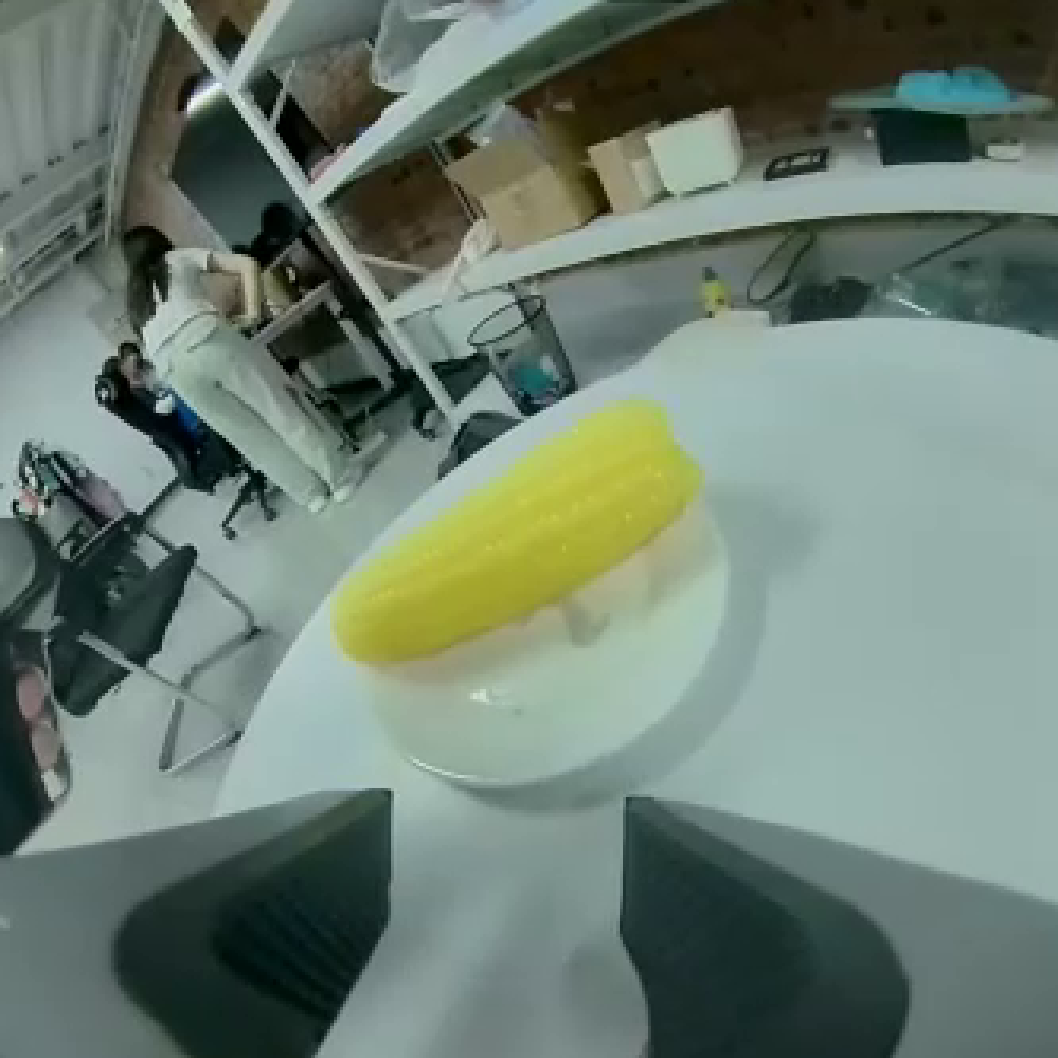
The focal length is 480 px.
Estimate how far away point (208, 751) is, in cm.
127.4
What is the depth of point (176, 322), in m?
1.463
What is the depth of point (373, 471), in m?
2.005
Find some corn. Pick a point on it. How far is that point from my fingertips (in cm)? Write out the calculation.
Where the fingertips would meet: at (479, 791), depth: about 10.7 cm
Corn: at (522, 529), depth: about 15.0 cm
Ahead = object depth - fingertip depth = 15.0 - 10.7 = 4.3 cm
Right of the fingertips: about 1.1 cm
Down from the fingertips: about -6.5 cm
Straight-line distance = sqrt(ahead^2 + right^2 + down^2) = sqrt(4.3^2 + 1.1^2 + (-6.5)^2) = 7.9 cm
